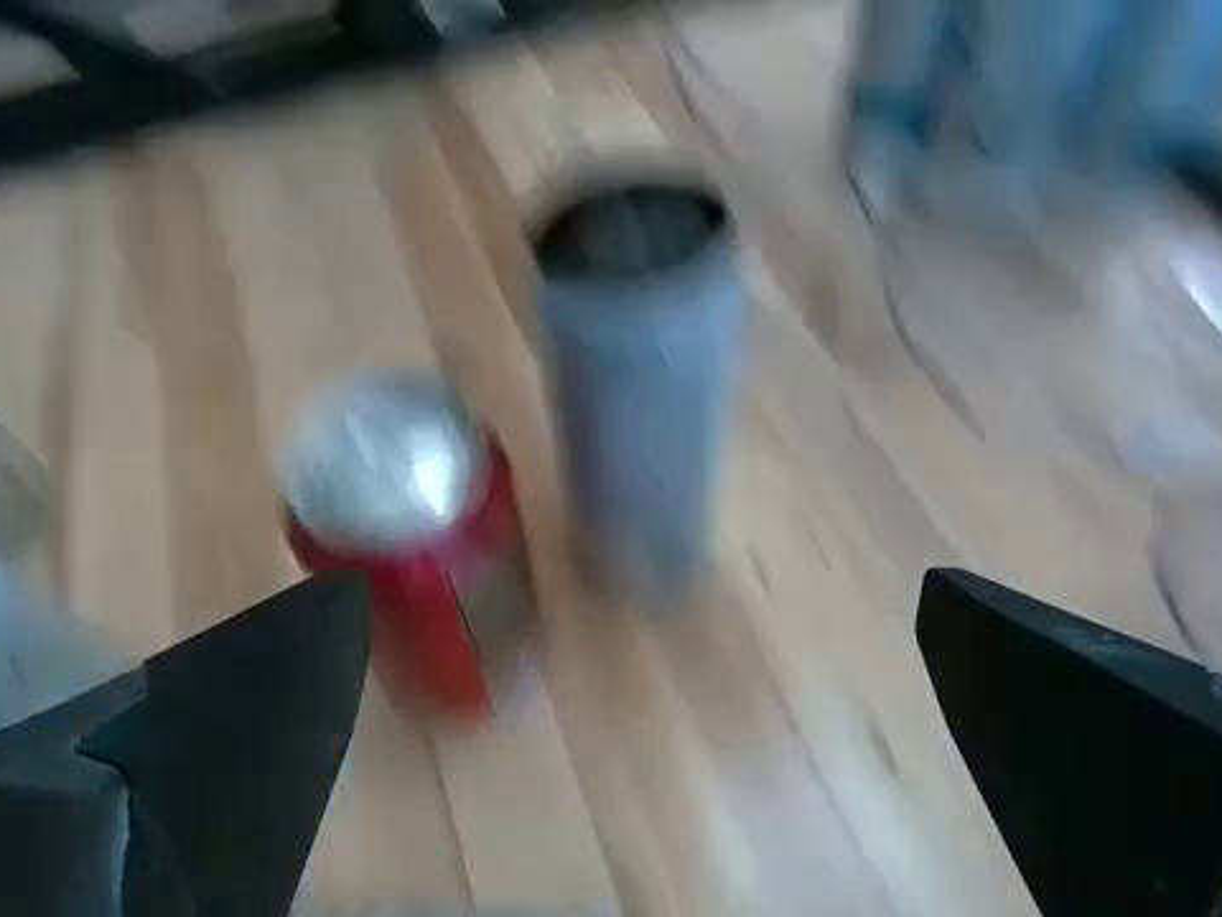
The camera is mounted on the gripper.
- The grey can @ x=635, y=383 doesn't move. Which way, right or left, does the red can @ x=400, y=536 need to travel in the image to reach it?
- Right
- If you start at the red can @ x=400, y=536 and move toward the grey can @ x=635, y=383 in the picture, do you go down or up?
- Up
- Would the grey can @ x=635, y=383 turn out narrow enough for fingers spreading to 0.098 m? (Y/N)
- Y
